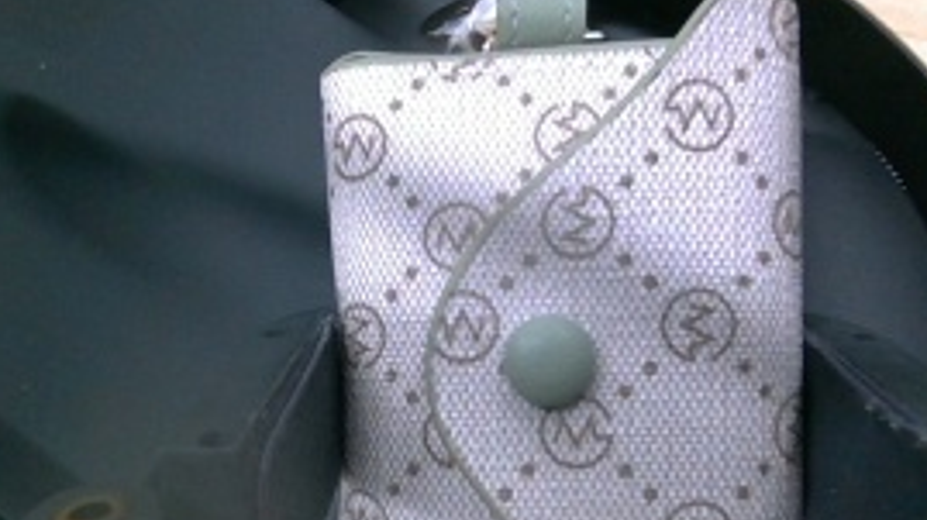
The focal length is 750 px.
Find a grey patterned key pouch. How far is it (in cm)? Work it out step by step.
Position in the image: (566, 177)
Endpoints: (345, 360), (796, 355)
Size in the image = √((796 − 345)² + (360 − 355)²) = 451 px
Physical size ≈ 5.3 cm
Distance = focal length × physical size / size in the image = 750 × 5.3 / 451 = 8.8 cm
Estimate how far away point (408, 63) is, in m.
0.089
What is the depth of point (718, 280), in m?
0.082
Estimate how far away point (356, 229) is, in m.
0.091
